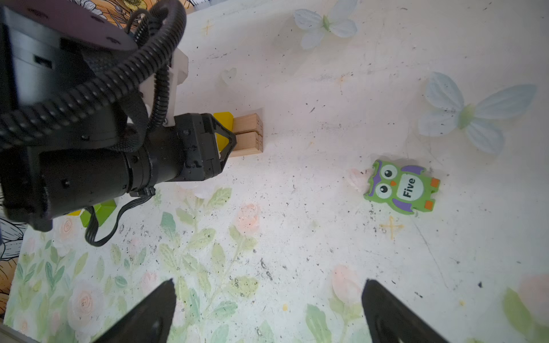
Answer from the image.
> Where along the depth axis is the surface at (252, 298), counting from the camera?
Roughly 0.282 meters from the viewpoint.
> which one is more distant the surface at (319, 23) or the surface at (338, 319)
The surface at (319, 23) is more distant.
> What's the range from the camera to the surface at (228, 107)?
I'd estimate 0.356 meters.
> Distance from camera to the surface at (132, 181): does it exceed 0.1 meters?
Yep
> Please tell me whether the surface at (217, 270) or the surface at (370, 325) is farther from the camera.
That's the surface at (217, 270).
> I'd like to know the distance between the surface at (252, 298) and the surface at (132, 181).
The distance is about 0.221 meters.
> If you measured straight from the surface at (338, 319) to the surface at (228, 107) with a ruler, what would you get?
Roughly 0.354 meters.
> How long would a straight line from the surface at (370, 325) to the surface at (217, 270) be?
That's roughly 0.268 meters.
